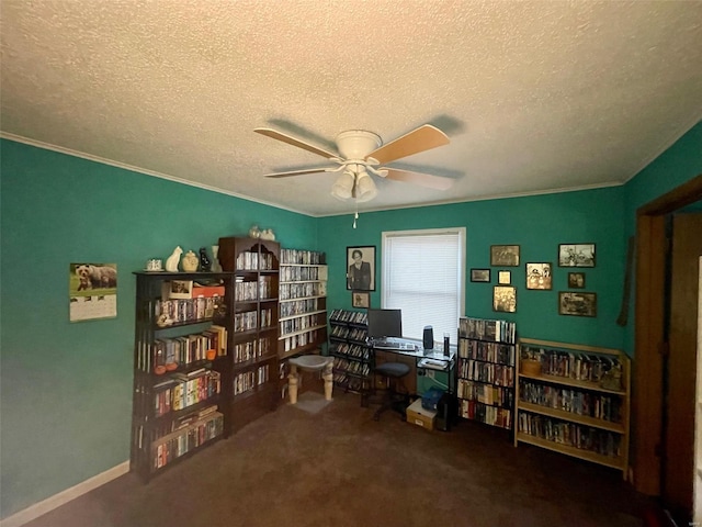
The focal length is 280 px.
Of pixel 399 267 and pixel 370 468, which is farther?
pixel 399 267

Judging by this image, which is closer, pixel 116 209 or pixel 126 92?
pixel 126 92

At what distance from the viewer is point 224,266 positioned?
3.00 m

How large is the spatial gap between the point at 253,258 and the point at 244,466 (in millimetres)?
1968

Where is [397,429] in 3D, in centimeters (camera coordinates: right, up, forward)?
(49, -176, 302)

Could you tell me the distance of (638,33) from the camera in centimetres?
96

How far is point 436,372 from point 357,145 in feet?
9.59

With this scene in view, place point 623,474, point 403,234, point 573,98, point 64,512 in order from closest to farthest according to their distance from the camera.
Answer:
point 573,98 → point 64,512 → point 623,474 → point 403,234

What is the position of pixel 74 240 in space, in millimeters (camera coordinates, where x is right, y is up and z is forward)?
(-2005, 163, 2061)

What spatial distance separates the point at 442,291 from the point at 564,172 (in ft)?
5.75

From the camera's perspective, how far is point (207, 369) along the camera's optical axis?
2807mm

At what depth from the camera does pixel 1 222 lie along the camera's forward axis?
178 centimetres

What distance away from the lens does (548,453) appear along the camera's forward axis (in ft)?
8.62

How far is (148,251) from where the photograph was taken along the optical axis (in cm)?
249

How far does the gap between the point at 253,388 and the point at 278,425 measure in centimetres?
49

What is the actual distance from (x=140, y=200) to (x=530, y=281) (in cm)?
383

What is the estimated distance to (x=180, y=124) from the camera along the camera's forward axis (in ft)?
5.41

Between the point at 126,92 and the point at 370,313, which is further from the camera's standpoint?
the point at 370,313

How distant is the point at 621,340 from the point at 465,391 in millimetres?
1486

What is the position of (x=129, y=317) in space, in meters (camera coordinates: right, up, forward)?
(-1.83, -0.45, 2.36)

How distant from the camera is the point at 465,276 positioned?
3391mm

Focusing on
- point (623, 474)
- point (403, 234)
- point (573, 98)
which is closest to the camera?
point (573, 98)

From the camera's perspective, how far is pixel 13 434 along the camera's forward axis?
6.01 feet
